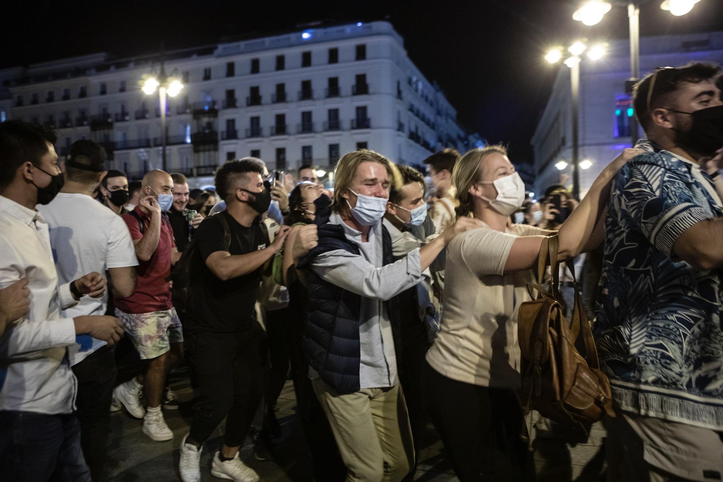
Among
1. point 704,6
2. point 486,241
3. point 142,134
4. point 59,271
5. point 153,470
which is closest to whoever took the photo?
point 486,241

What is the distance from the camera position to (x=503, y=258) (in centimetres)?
214

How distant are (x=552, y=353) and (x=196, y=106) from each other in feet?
187

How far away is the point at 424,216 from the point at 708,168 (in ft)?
6.61

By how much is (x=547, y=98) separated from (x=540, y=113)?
345 inches

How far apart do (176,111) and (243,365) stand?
56.2m

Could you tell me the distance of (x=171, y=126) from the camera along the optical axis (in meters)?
54.8

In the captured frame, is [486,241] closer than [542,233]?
Yes

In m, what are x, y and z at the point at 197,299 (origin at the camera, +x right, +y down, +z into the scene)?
(-1.21, 0.44, 3.66)

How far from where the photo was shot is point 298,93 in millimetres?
50719

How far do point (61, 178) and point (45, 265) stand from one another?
0.52 m

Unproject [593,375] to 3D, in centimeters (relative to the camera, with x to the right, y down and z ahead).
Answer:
(84, 49, 181)

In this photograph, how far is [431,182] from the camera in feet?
19.4

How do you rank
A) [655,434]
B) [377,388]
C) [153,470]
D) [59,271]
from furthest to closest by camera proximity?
1. [153,470]
2. [59,271]
3. [377,388]
4. [655,434]

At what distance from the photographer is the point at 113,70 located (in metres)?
56.2

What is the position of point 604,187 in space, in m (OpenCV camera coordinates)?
(1.03, -0.23, 2.09)

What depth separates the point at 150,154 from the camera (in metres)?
55.3

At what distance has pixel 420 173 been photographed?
14.8ft

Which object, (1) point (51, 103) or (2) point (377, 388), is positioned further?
(1) point (51, 103)

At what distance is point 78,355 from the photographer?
121 inches

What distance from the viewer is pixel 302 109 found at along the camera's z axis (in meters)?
50.5

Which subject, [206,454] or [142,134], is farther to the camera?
[142,134]

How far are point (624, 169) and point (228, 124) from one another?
5419 centimetres
